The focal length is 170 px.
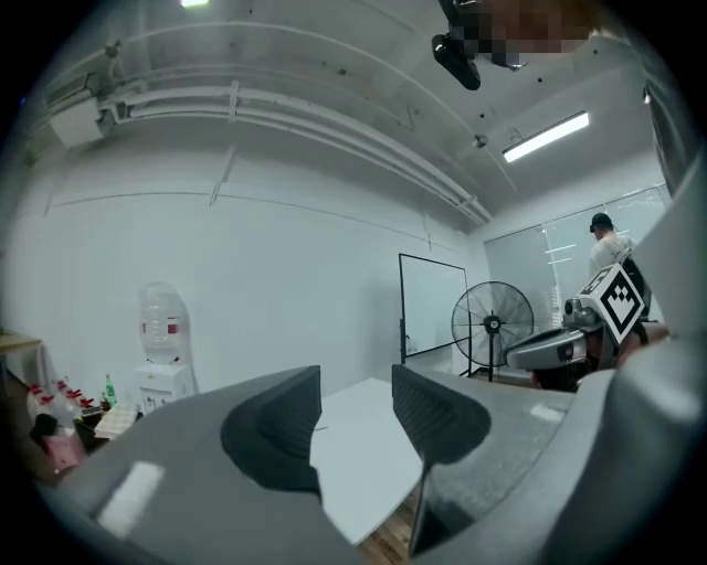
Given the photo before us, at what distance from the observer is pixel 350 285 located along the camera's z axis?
56.44 inches

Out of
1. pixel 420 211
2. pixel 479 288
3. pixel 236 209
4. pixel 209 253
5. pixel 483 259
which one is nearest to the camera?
pixel 209 253

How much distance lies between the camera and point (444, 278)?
1.62 metres

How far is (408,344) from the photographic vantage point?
1249mm

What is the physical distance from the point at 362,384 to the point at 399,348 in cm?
76.4

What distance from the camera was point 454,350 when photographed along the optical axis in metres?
1.98

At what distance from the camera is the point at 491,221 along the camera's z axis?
232.0 cm

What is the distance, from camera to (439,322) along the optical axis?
1474 mm

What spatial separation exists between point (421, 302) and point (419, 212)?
1.38 meters

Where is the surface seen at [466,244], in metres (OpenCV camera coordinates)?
(1.988, -0.719, 2.619)

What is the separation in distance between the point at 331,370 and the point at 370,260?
3.357 feet

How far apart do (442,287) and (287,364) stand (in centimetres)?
155.6

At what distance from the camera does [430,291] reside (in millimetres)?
1476

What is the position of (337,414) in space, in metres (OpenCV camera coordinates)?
(-0.076, 0.558, 0.609)

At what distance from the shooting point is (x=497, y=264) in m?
2.24

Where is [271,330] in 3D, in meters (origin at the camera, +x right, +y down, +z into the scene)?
(-0.593, 0.325, 1.086)

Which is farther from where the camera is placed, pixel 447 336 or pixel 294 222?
pixel 447 336

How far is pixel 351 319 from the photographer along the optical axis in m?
1.39

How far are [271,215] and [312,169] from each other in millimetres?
701

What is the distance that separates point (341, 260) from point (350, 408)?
109.7 centimetres

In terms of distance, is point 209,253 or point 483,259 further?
point 483,259

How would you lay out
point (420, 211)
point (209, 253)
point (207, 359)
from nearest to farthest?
1. point (207, 359)
2. point (209, 253)
3. point (420, 211)

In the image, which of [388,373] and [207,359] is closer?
[207,359]
